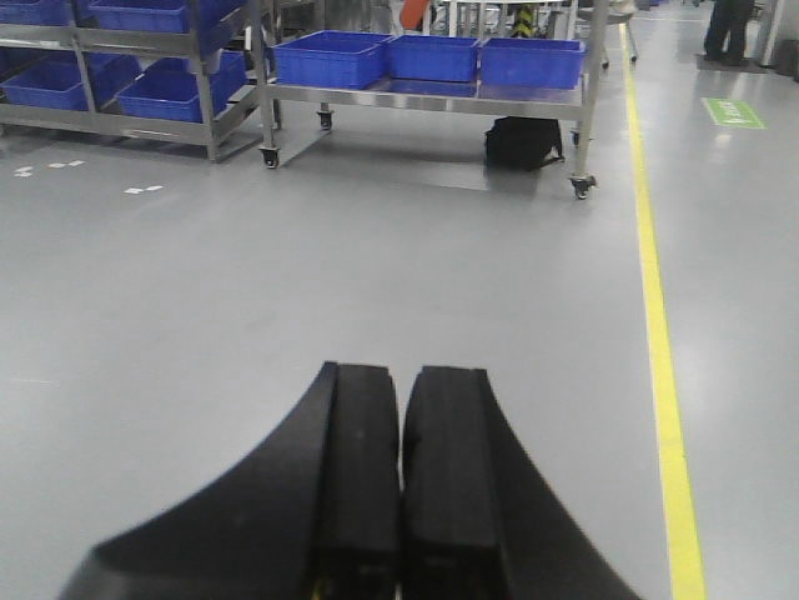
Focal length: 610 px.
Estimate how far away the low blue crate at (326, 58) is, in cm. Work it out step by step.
Real size ~ 51.0 cm
Edges: (274, 54), (385, 63)
Size in pixels = sqrt((385 - 274)**2 + (63 - 54)**2) = 111 px
Depth = focal length * real size / size in pixels = 610 * 51.0 / 111 = 280.3 cm
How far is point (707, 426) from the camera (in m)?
1.388
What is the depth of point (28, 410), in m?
1.443
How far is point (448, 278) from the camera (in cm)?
197.1
